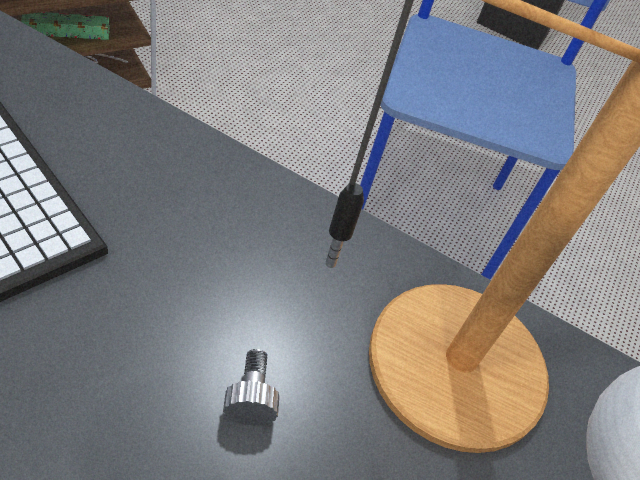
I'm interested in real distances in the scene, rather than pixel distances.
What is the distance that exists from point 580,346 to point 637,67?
1.064 ft

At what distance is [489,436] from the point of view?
498 mm

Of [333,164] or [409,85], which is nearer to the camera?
[409,85]

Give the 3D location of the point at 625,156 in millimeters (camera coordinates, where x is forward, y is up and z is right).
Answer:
(351, 44, 159)

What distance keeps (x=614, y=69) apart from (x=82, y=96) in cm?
243.2

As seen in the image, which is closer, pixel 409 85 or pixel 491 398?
pixel 491 398

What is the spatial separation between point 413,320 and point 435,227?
1370 millimetres

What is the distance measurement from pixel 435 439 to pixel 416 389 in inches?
1.53

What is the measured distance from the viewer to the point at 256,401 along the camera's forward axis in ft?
1.495

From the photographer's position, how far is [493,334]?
0.485 metres

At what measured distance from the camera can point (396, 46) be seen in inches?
11.07

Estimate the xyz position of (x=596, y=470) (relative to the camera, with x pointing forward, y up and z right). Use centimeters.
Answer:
(24.7, -8.5, 10.1)

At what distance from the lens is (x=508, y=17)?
2558 mm

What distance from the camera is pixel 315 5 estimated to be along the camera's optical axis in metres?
2.507

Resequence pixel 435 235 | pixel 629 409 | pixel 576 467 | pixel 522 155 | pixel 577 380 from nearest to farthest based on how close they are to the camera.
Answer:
pixel 629 409 → pixel 576 467 → pixel 577 380 → pixel 522 155 → pixel 435 235

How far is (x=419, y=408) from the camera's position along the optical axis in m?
0.502

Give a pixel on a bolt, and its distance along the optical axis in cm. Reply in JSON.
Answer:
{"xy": [252, 394], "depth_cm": 45.9}

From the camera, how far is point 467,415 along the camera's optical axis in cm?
50.6
